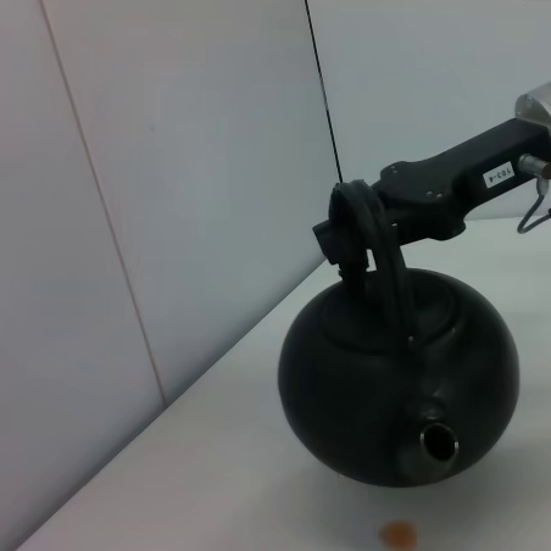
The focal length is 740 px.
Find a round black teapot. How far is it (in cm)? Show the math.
Position in the image: (400, 361)
Opposite edges: (297, 436), (451, 278)
Span in the image = √((451 - 297)² + (436 - 278)²) = 221 px
True span ≈ 11.7 cm
Depth = focal length × true span / span in the image = 740 × 11.7 / 221 = 39.2 cm
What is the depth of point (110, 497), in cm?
50.0
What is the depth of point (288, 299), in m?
0.777
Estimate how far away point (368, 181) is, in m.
0.923
